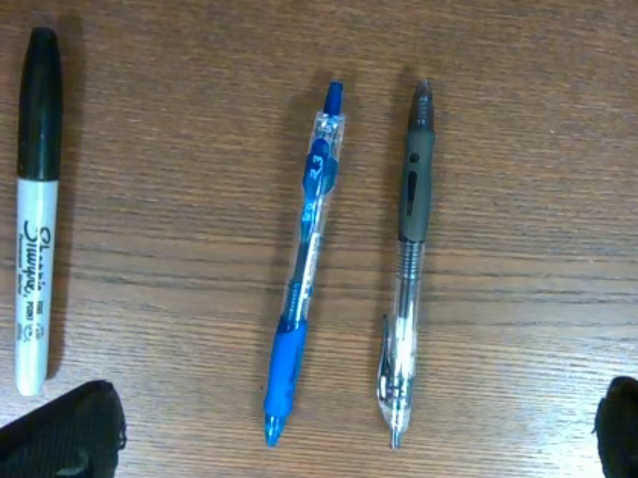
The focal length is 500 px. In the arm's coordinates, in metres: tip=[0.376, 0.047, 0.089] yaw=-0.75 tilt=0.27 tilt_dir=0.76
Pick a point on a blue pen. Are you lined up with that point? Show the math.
Blue pen: pixel (329, 121)
Going straight down, the gripper lands at: (360, 269)
Offset right in the image: about -0.011 m
Offset up in the image: about 0.056 m
Image right, in the arm's axes = (cos(yaw), sin(yaw)) = (cos(-0.75), sin(-0.75)) = (0.732, -0.682)
Image up, in the arm's axes = (-sin(yaw), cos(yaw)) = (0.682, 0.732)
Move = offset right * image right + offset up * image up = -0.011 * (0.732, -0.682) + 0.056 * (0.682, 0.732) = (0.030, 0.048) m
Target = tip + move = (0.376, 0.047) + (0.030, 0.048) = (0.406, 0.095) m
Length of the move = sqrt(0.030^2 + 0.048^2) = 0.057 m
Lined up (within 0.02 m)? 0.057 >= 0.02, so no
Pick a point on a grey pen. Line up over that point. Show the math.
Grey pen: pixel (398, 360)
Going straight down, the gripper lands at: (360, 269)
Offset right in the image: about 0.015 m
Offset up in the image: about -0.034 m
Image right, in the arm's axes = (cos(yaw), sin(yaw)) = (cos(-0.75), sin(-0.75)) = (0.732, -0.682)
Image up, in the arm's axes = (-sin(yaw), cos(yaw)) = (0.682, 0.732)
Move = offset right * image right + offset up * image up = 0.015 * (0.732, -0.682) + (-0.034) * (0.682, 0.732) = (-0.012, -0.035) m
Target = tip + move = (0.376, 0.047) + (-0.012, -0.035) = (0.364, 0.012) m
Length of the move = sqrt((-0.012)^2 + (-0.035)^2) = 0.037 m
Lined up to begin with (within 0.02 m)? 0.037 >= 0.02, so no
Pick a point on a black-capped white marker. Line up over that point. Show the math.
Black-capped white marker: pixel (38, 131)
Going straight down, the gripper lands at: (360, 269)
Offset right in the image: about -0.109 m
Offset up in the image: about 0.051 m
Image right, in the arm's axes = (cos(yaw), sin(yaw)) = (cos(-0.75), sin(-0.75)) = (0.732, -0.682)
Image up, in the arm's axes = (-sin(yaw), cos(yaw)) = (0.682, 0.732)
Move = offset right * image right + offset up * image up = -0.109 * (0.732, -0.682) + 0.051 * (0.682, 0.732) = (-0.045, 0.112) m
Target = tip + move = (0.376, 0.047) + (-0.045, 0.112) = (0.331, 0.159) m
Length of the move = sqrt((-0.045)^2 + 0.112^2) = 0.121 m
Lined up to begin with (within 0.02 m)? 0.121 >= 0.02, so no
